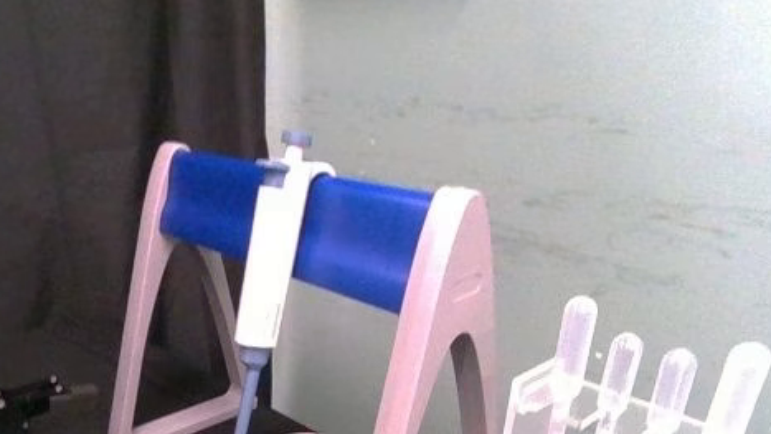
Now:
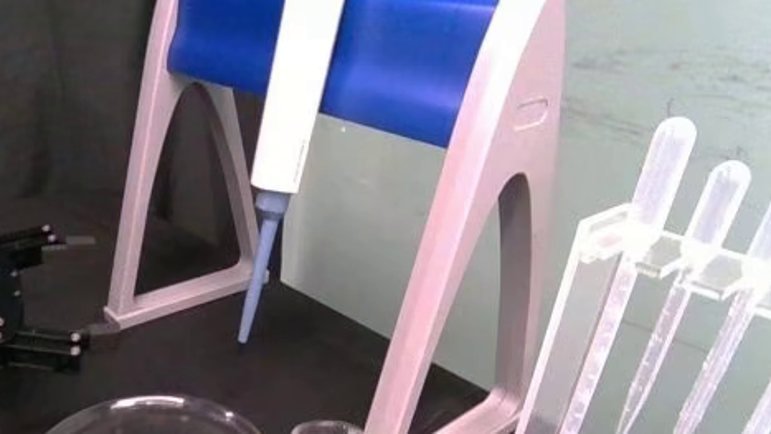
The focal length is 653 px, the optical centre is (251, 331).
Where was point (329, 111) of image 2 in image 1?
[300, 277]
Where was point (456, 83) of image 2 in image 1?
[403, 261]
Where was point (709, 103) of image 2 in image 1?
[642, 236]
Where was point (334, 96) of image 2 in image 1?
[304, 265]
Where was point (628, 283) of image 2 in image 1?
[560, 429]
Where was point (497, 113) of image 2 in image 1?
[437, 290]
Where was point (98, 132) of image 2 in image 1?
[97, 267]
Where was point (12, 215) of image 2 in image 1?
[17, 347]
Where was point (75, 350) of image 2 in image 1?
out of view
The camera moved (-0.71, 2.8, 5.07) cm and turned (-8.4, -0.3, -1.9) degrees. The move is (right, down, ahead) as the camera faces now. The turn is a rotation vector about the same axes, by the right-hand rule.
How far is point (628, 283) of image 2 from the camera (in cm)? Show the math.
In image 1: (560, 429)
Lens distortion: small
With the camera's turn undone = (560, 429) rotated by (8.4, 0.3, 1.9) degrees = (559, 343)
Shift in x = 559 - 628 = -69 px
Pixels from centre = 559 - 251 = 308 px
Depth = (focal length * move right - pixels from centre * move ahead) / shift = (653 * (-0.71) - 308 * 5.07) / (-69) = (-463.63 - 1561.56) / (-69) = -2025.19 / (-69) = 29.4 cm
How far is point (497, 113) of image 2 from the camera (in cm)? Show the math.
In image 1: (437, 290)
Lens distortion: small
With the camera's turn undone = (437, 290) rotated by (8.4, 0.3, 1.9) degrees = (447, 199)
Shift in y = 199 - 113 = 86 px
Pixels from centre = 199 - 331 = -132 px
Depth = (focal length * move down - pixels from centre * move ahead) / shift = (653 * 2.8 - (-132) * 5.07) / 86 = (1828.4 - (-669.24)) / 86 = 2497.64 / 86 = 29.0 cm
